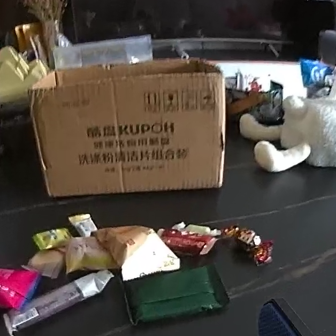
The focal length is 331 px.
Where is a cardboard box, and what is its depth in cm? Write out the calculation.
Position in the image: (129, 133)
Opposite edges: (34, 133), (225, 122)
Apparent size = sqrt((225 - 34)**2 + (133 - 122)**2) = 191 px
True size ~ 23.0 cm
Depth = focal length * true size / apparent size = 331 * 23.0 / 191 = 39.9 cm
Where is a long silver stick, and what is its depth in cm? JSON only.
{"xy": [60, 305], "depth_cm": 27.3}
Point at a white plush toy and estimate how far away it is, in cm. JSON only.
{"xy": [333, 136], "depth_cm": 41.7}
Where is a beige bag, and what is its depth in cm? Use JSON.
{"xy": [129, 243], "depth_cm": 29.3}
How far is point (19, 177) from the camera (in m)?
0.512
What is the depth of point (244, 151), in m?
0.517
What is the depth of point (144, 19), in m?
1.598
